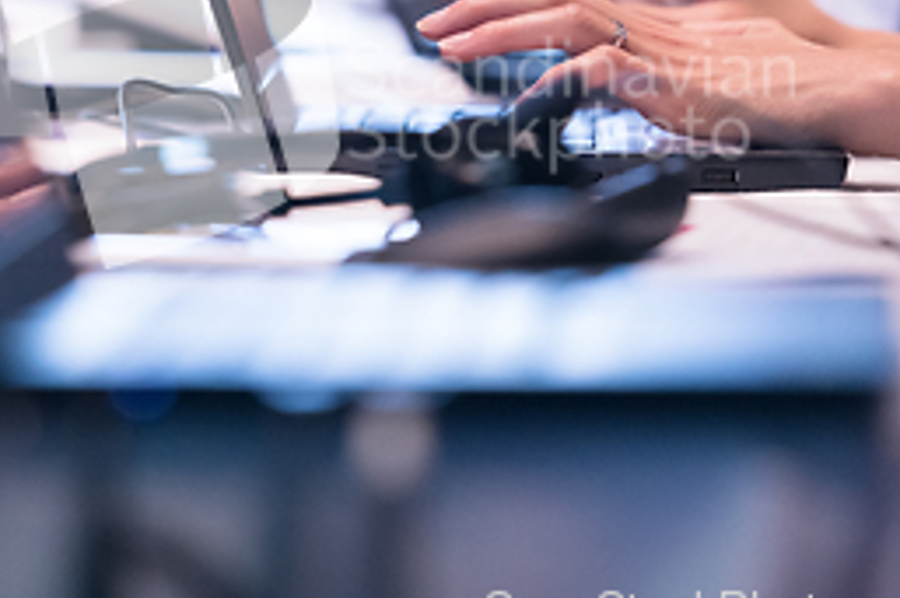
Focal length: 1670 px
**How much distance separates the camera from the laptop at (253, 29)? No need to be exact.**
0.61 m

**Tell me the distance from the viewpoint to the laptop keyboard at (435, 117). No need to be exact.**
0.62 m

